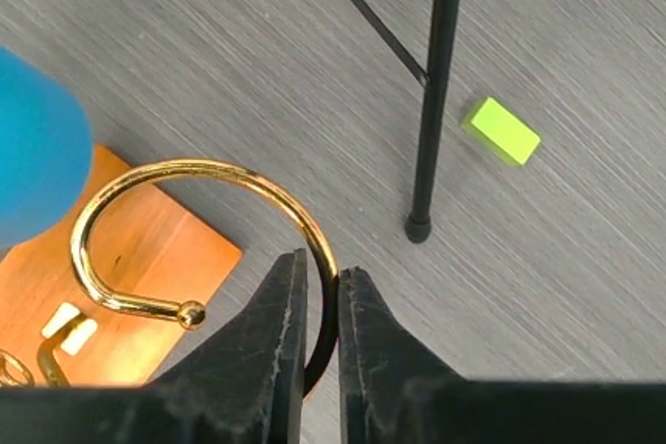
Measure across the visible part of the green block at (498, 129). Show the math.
Physical size ≈ 5.2 cm
Edges: (474, 109), (529, 154)
Apparent size = sqrt((529 - 474)^2 + (154 - 109)^2) = 71 px
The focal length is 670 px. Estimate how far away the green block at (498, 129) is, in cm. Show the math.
Distance from the camera = focal length * physical size / apparent size = 670 * 5.2 / 71 = 49.1 cm
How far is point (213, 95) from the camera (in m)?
0.472
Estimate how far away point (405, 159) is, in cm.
49.6
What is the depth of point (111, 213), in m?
0.438
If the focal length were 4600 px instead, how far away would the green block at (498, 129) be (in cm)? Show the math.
Distance from the camera = focal length * physical size / apparent size = 4600 * 5.2 / 71 = 336.9 cm
